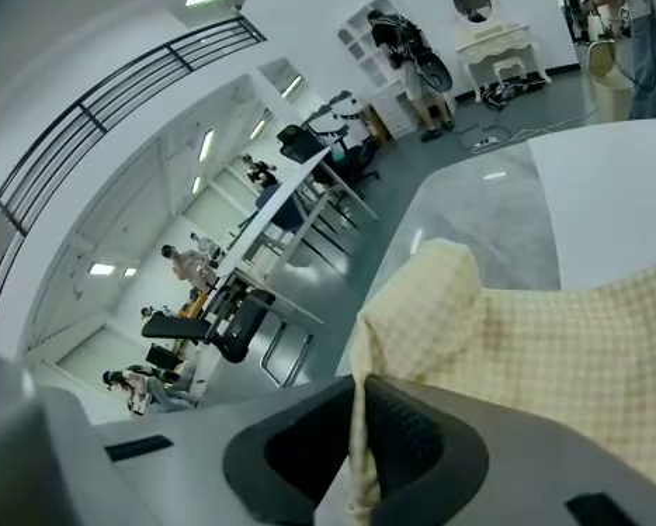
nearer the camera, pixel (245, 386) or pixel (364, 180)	pixel (245, 386)
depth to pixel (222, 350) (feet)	3.9
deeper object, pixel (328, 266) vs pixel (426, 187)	pixel (328, 266)
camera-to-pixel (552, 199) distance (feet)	0.5
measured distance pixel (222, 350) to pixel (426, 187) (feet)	4.5
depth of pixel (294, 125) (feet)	7.9
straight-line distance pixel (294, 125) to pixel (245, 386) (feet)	9.7
